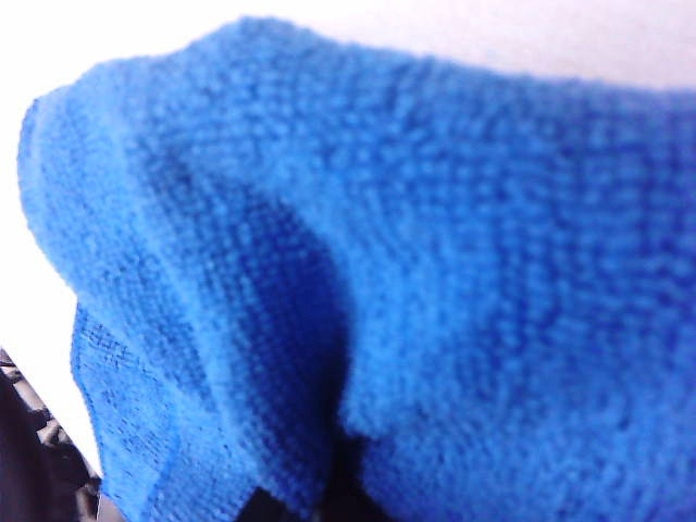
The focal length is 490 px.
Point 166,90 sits 7 centimetres from the camera.
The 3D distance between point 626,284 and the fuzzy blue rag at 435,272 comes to 2 centimetres.
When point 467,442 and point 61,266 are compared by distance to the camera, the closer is point 467,442.
